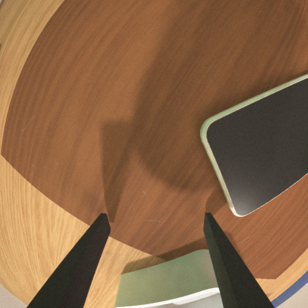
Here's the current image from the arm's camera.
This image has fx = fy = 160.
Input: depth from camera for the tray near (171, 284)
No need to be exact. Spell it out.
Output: Nine centimetres
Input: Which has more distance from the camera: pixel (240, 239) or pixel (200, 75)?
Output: Pixel (240, 239)
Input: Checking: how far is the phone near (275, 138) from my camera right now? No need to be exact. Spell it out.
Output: Eight centimetres
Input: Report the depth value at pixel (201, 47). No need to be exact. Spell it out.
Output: Eight centimetres
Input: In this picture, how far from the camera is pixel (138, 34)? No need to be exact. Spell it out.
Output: Eight centimetres
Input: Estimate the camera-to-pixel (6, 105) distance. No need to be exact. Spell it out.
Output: Nine centimetres
